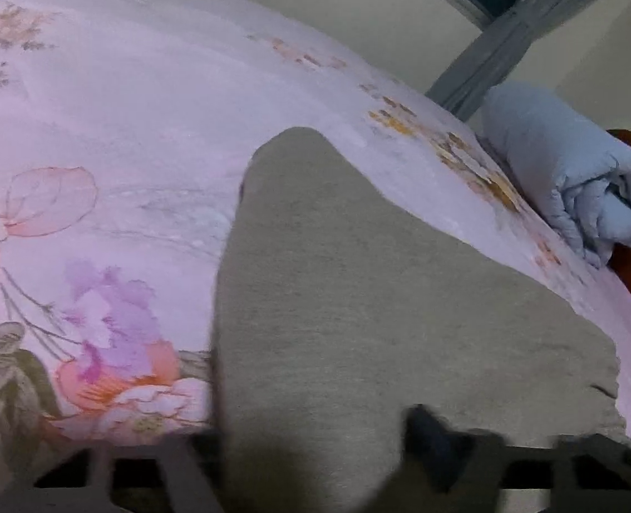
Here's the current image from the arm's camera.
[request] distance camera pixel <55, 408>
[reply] 10.0 centimetres
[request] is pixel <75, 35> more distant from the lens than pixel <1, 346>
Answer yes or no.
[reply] Yes
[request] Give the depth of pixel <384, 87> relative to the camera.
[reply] 88.0 centimetres
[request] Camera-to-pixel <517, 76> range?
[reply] 171.0 centimetres
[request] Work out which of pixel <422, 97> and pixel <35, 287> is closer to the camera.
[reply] Pixel <35, 287>
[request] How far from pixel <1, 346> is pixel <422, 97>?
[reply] 128.0 centimetres
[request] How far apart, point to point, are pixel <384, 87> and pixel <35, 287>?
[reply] 88.9 centimetres
